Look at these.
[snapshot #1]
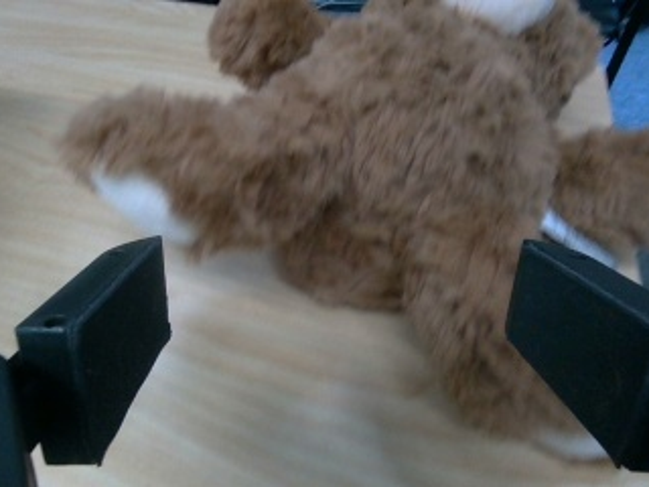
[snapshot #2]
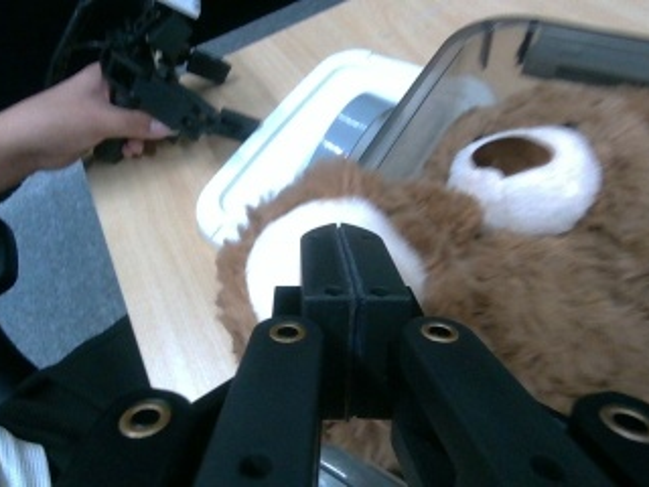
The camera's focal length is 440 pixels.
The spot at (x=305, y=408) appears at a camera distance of 57 millimeters.
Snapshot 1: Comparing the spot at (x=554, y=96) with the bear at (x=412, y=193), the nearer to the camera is the bear at (x=412, y=193).
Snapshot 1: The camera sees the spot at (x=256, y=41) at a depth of 207 millimeters.
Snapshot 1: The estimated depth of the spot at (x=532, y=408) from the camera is 166 millimeters.
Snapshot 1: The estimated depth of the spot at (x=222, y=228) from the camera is 161 millimeters.
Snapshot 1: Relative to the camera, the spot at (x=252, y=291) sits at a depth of 230 millimeters.
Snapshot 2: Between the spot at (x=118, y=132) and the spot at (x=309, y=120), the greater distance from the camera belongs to the spot at (x=309, y=120).
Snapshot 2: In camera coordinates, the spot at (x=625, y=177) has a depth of 199 millimeters.
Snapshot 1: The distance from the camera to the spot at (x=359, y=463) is 178 millimeters.
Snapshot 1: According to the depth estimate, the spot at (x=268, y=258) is 244 millimeters from the camera.
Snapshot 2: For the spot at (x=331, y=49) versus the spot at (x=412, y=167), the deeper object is the spot at (x=331, y=49).
